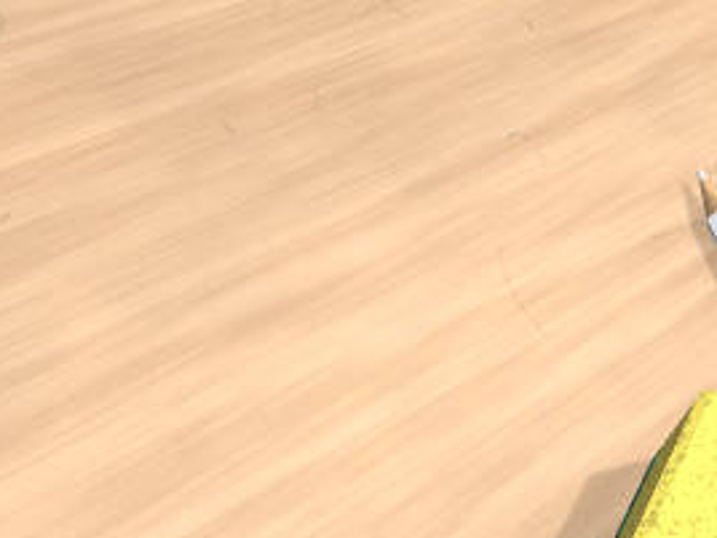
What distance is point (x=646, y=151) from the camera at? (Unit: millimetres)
264 mm
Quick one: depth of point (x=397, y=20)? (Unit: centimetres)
28.3 cm
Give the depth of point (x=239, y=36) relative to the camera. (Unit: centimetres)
26.9 cm
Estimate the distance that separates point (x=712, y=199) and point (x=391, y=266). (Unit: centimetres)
8.5 cm
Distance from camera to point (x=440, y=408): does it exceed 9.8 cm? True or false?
True
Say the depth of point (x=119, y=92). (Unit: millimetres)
249 mm
